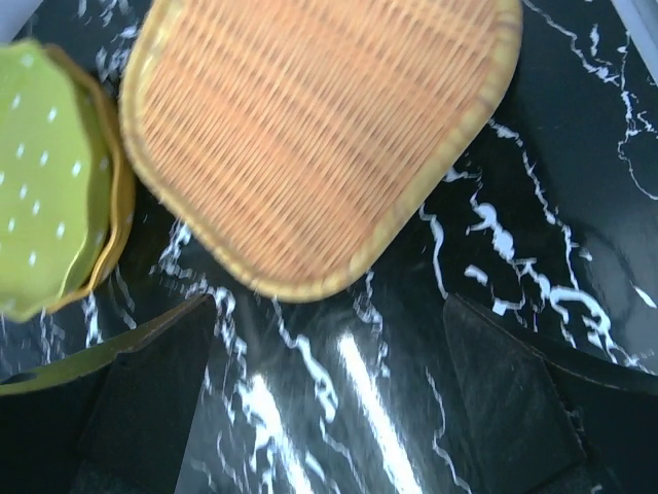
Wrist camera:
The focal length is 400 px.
Would the gripper still be short of the green dotted plate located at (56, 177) after advancing 300 millimeters in the direction it points?

No.

Before grasping the green dotted plate, should you move the gripper right?

No.

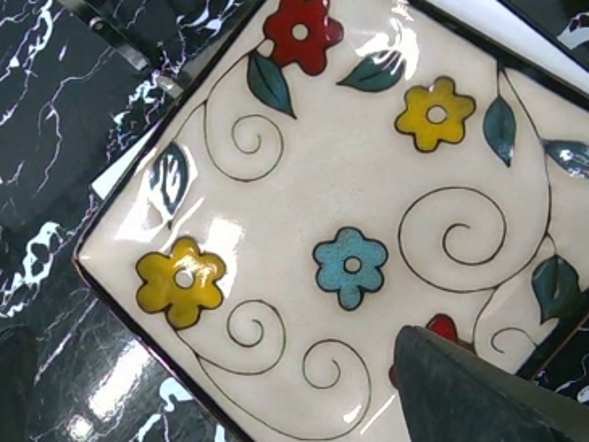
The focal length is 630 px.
Would the gripper still be short of the flowered plate located at (367, 173) after advancing 86 millimeters in the direction it points?

Yes.

Before grasping the flowered plate located at (367, 173), should you move the gripper right?

Yes.

